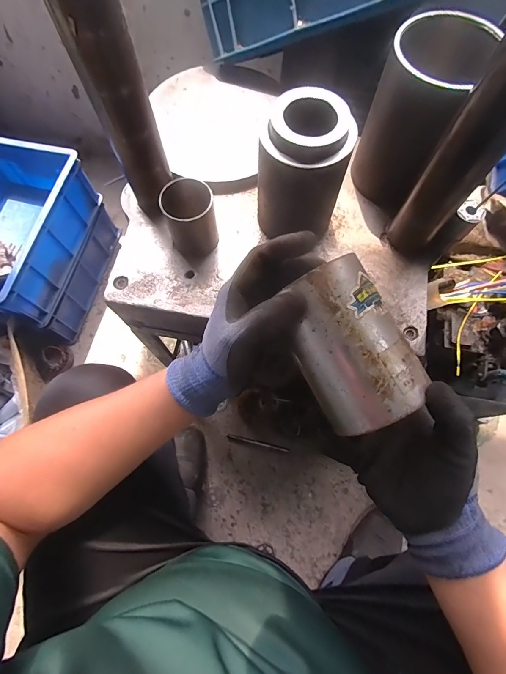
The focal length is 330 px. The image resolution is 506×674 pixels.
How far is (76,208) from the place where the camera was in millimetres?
809

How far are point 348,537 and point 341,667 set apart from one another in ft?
1.608

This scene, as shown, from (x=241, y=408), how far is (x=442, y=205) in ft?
1.974

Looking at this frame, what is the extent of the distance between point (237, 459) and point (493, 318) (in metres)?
0.611

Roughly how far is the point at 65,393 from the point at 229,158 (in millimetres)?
464

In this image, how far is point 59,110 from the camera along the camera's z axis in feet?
3.516

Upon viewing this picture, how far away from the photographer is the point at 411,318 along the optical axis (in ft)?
1.531

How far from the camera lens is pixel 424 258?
501 mm

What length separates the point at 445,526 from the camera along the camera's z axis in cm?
26.9

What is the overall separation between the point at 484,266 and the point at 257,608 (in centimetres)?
63.6

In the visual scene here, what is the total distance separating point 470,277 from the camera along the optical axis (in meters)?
0.592

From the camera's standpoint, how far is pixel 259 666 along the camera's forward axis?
28.0cm

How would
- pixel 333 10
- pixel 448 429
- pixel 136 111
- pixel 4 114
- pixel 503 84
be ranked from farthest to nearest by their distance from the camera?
1. pixel 4 114
2. pixel 333 10
3. pixel 136 111
4. pixel 503 84
5. pixel 448 429

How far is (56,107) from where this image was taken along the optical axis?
1064 millimetres

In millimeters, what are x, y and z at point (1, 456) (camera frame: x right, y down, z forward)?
(-231, 110, 305)

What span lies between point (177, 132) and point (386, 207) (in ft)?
1.216

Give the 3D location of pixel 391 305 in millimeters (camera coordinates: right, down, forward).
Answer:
(199, -45, 474)

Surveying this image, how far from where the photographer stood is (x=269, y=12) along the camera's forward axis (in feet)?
1.678

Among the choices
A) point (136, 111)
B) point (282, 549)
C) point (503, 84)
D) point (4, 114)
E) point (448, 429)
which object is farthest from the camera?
point (4, 114)

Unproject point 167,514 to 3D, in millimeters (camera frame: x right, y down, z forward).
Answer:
(-114, 236, 441)

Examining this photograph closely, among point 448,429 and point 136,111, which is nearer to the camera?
point 448,429

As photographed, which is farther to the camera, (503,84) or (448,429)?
(503,84)

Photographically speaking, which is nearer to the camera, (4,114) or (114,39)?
(114,39)
